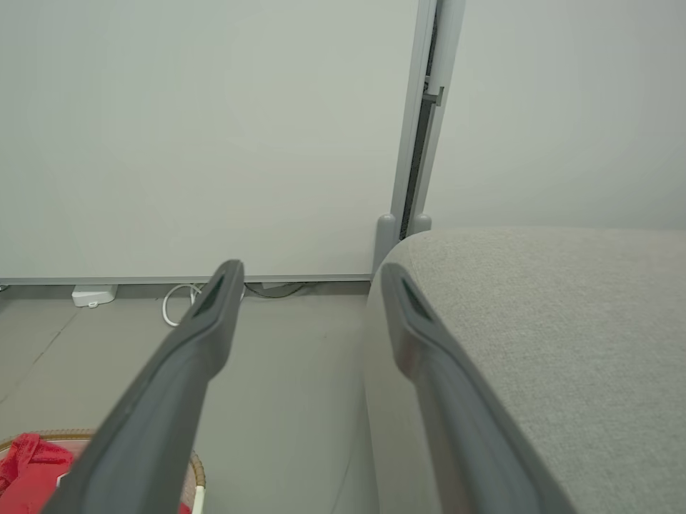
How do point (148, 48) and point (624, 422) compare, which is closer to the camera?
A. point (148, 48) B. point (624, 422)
B
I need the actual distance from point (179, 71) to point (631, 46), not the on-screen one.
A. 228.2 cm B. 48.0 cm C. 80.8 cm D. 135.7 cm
C
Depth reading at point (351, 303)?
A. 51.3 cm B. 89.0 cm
B
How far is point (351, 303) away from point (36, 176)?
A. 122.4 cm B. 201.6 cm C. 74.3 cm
C
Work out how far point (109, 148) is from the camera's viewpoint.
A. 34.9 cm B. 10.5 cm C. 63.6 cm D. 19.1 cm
C
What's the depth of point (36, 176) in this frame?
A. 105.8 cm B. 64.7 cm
B
